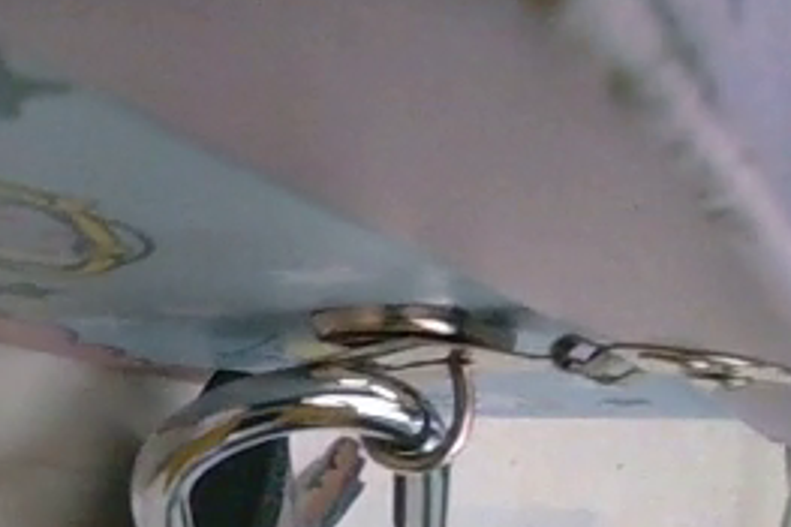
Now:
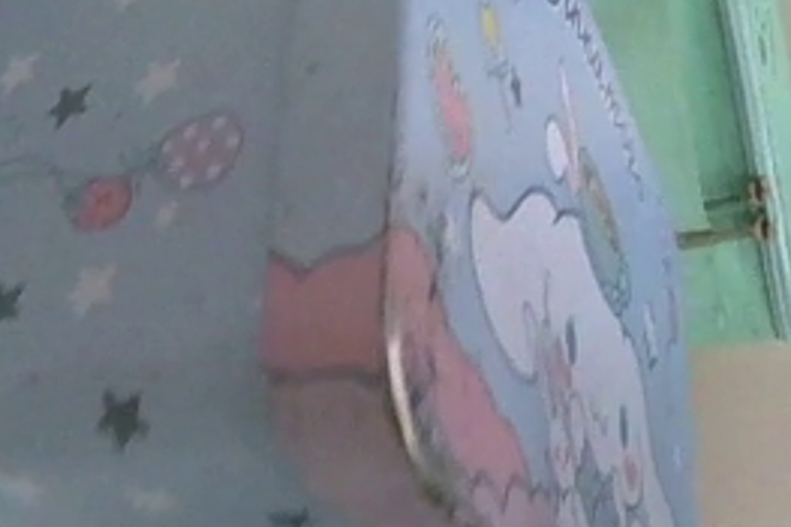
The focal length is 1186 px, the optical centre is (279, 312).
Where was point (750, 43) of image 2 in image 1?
out of view
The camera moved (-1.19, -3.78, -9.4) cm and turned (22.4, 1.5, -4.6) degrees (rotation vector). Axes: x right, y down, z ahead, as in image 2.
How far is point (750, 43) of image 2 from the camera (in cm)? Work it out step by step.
In image 1: out of view, so can't triangulate
Estimated depth ≈ 47.5 cm
